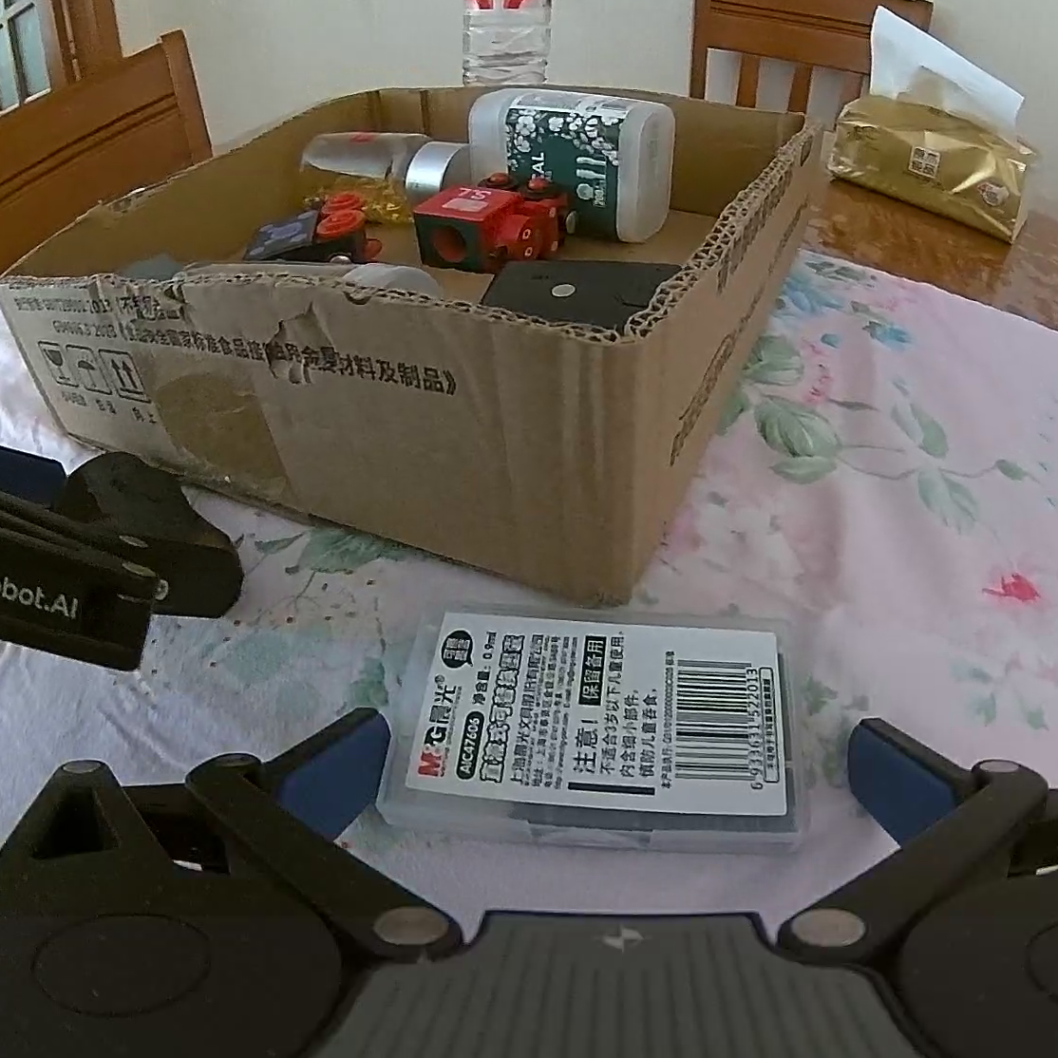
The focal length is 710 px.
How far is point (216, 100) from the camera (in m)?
1.346
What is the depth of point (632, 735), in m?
0.144
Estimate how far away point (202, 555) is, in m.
0.162
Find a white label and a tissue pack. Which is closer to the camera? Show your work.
White label: at (603, 727), depth ~ 14.5 cm
Tissue pack: at (930, 162), depth ~ 36.7 cm
Comparison: 14.5 < 36.7
Closer to the camera: white label
